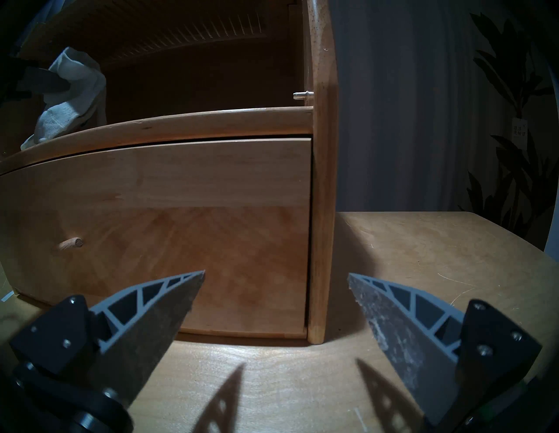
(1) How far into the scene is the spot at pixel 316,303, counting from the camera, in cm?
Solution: 14.7 cm
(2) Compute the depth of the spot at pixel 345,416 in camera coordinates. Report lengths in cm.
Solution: 10.5 cm
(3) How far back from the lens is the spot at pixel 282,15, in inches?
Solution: 8.9 in
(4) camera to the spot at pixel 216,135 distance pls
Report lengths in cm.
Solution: 11.6 cm
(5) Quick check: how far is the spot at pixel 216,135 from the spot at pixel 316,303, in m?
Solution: 0.127 m
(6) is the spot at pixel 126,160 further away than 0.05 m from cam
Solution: yes
